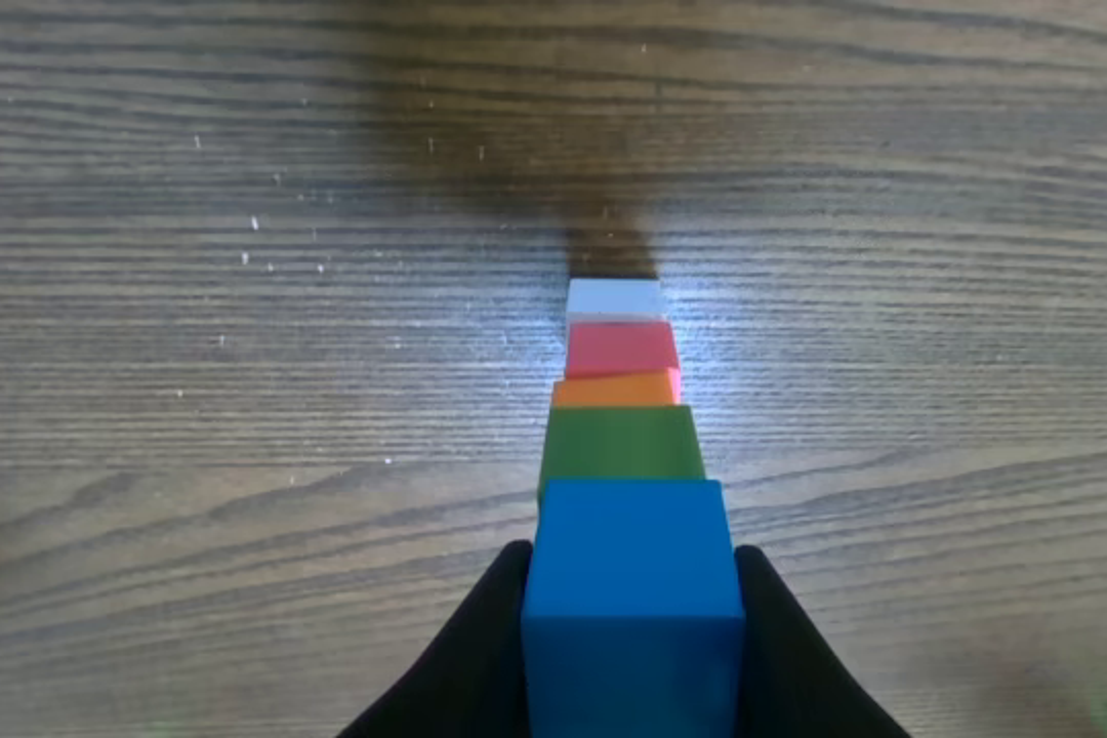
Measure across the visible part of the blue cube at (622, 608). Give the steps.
Real size ≈ 2.5 cm
Edges: (523, 608), (741, 608)
Apparent size = 741 - 523 = 218 px
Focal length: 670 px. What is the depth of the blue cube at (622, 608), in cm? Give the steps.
Distance from the camera = focal length * real size / apparent size = 670 * 2.5 / 218 = 7.7 cm
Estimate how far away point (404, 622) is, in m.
0.248
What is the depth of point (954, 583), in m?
0.251
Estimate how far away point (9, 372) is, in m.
0.198
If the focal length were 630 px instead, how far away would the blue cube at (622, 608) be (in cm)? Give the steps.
Distance from the camera = focal length * real size / apparent size = 630 * 2.5 / 218 = 7.2 cm
